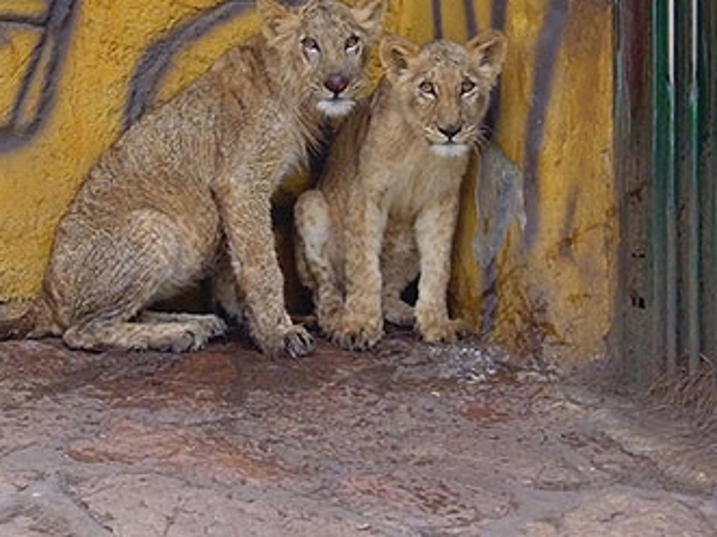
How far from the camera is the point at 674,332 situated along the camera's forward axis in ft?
16.6

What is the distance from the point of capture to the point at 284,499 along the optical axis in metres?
4.10

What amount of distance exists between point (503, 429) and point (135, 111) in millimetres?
2191

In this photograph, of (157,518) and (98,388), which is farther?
(98,388)

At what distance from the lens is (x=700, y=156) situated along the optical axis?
4904 mm

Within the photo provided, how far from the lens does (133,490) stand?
4.07m

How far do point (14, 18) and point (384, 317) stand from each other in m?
1.84

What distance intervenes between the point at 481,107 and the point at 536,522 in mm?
2088

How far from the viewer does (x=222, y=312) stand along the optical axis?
252 inches

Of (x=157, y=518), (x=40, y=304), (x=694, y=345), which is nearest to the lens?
(x=157, y=518)

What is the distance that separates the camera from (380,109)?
600cm

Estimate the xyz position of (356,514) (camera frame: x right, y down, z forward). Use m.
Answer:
(-0.01, 0.61, 4.02)

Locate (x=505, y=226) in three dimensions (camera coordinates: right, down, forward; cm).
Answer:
(52, -15, 575)

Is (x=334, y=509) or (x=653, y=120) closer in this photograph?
(x=334, y=509)

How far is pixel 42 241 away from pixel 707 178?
2614 mm

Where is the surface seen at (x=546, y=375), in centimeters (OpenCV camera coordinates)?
(63, 36, 549)

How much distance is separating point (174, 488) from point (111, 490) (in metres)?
0.16

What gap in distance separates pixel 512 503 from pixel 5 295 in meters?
2.69

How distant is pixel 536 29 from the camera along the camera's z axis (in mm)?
5553

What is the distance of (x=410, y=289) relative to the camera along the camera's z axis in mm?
6559

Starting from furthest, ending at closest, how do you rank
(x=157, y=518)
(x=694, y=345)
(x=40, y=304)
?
(x=40, y=304) > (x=694, y=345) > (x=157, y=518)

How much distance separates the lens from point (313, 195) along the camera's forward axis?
6.25m

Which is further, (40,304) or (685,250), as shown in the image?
(40,304)
